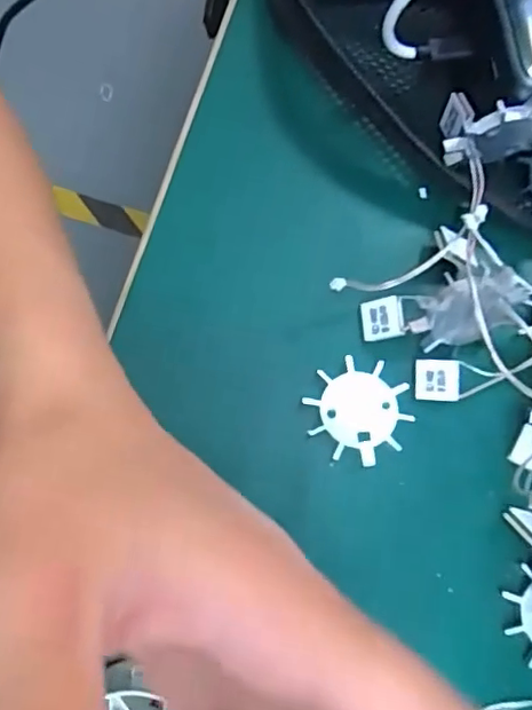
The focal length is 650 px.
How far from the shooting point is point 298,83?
29.1cm

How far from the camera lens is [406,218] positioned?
11.12 inches

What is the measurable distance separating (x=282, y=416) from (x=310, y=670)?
0.439 feet

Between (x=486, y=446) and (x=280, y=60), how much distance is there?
190 millimetres

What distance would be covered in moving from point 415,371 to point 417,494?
1.84 inches

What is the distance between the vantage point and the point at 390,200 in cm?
28.3

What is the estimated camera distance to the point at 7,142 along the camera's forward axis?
256 millimetres

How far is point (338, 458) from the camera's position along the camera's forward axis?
255mm

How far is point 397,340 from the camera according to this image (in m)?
0.261

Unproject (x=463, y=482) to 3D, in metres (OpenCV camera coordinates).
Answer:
(0.073, 0.049, 0.259)

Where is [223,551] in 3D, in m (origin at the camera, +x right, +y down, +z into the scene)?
(-0.010, 0.043, 0.143)

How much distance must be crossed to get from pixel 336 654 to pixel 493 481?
0.147 meters

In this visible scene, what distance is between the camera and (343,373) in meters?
0.259

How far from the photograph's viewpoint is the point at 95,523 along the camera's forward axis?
0.138 meters

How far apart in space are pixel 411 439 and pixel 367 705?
0.139 m

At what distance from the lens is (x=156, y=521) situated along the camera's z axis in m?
0.144

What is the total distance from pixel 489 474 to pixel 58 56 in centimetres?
34.8

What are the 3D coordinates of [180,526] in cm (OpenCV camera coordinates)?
(-2.0, 3.9, 14.6)
